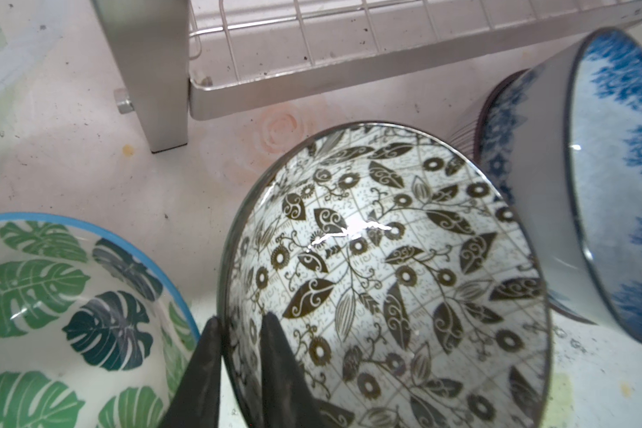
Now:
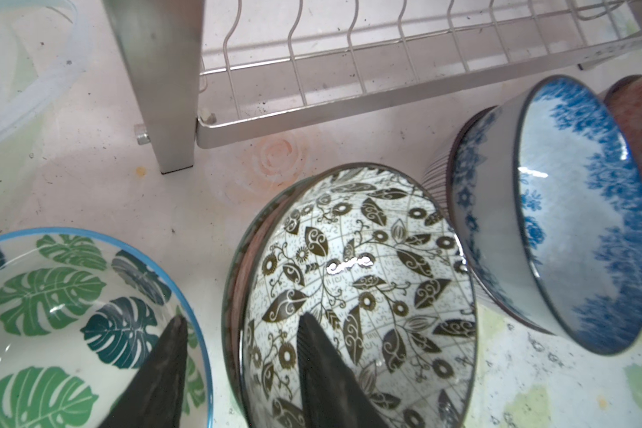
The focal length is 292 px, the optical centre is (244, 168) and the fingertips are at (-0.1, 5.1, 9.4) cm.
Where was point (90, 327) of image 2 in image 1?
[74, 325]
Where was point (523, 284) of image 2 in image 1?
[566, 263]
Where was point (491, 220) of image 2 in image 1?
[531, 190]
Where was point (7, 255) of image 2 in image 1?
out of view
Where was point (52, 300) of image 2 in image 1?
[28, 296]
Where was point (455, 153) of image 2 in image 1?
[485, 117]
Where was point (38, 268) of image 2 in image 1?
[8, 261]
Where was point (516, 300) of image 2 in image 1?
[552, 283]
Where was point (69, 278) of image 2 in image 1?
[46, 271]
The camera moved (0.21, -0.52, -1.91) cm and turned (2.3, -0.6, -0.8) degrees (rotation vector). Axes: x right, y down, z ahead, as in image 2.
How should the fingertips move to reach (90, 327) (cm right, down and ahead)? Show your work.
Same point in image 1: (74, 325)
Lens distortion: small
With the camera's turn undone = (74, 325) rotated by (-2.3, 0.6, 0.8) degrees = (72, 337)
Parallax in x = 72 - 90 = -18 px
Pixels from centre = 72 - 244 = -172 px
Depth = (focal length · move right - pixels from centre · move ahead) / parallax = (292 · 0.21 - (-172) · (-1.91)) / (-18) = (61.32 - 328.52) / (-18) = -267.2 / (-18) = 14.8 cm
Right of the camera ≈ -7.7 cm
Down from the camera ≈ 7.5 cm
Offset = (right, down, depth) - fingertips = (-7.7, 7.5, 14.8) - (-0.1, 5.1, 9.4) = (-7.6, 2.4, 5.4) cm
If I closed now, would that point be between the fingertips? no
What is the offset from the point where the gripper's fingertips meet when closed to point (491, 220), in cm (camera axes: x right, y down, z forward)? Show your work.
Same point in image 1: (531, 190)
Lens distortion: small
With the camera's turn undone = (531, 190) rotated by (-2.3, 0.6, 0.8) degrees = (538, 206)
Parallax in x = 538 - 491 = 47 px
Pixels from centre = 538 - 244 = 294 px
Depth = (focal length · move right - pixels from centre · move ahead) / parallax = (292 · 0.21 - 294 · (-1.91)) / 47 = (61.32 - (-561.54)) / 47 = 622.86 / 47 = 13.3 cm
Right of the camera ≈ 11.3 cm
Down from the camera ≈ 2.2 cm
Offset = (right, down, depth) - fingertips = (11.3, 2.2, 13.3) - (-0.1, 5.1, 9.4) = (11.4, -2.9, 3.9) cm
If I closed now, would that point be between the fingertips? no
